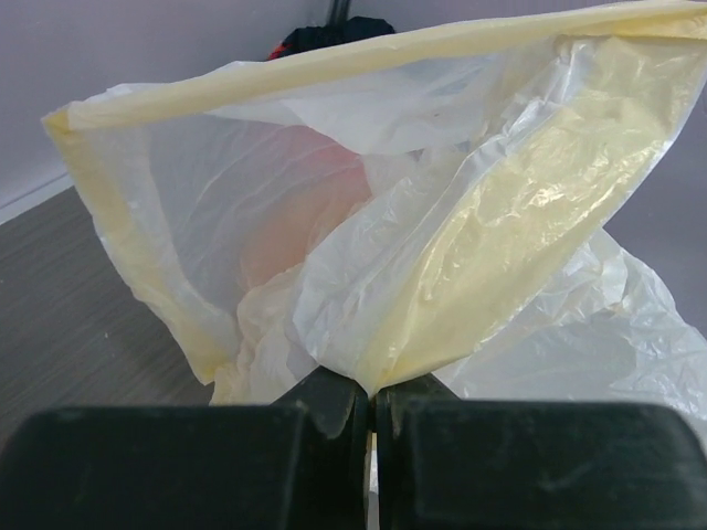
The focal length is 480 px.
Taking depth into account, what's the distance between the point at (x=451, y=252) and the point at (x=10, y=292)?
about 68.1 centimeters
I'm wondering how far the point at (x=513, y=256) is from the point at (x=67, y=392).
about 61.7 centimeters
how far away is the point at (x=304, y=392) from the camera in this shot
about 8.7 centimeters
Is the point at (x=41, y=155) set back farther from the camera than the point at (x=513, y=256)?
yes
camera to the point at (x=649, y=198) longer than camera to the point at (x=451, y=252)?
yes
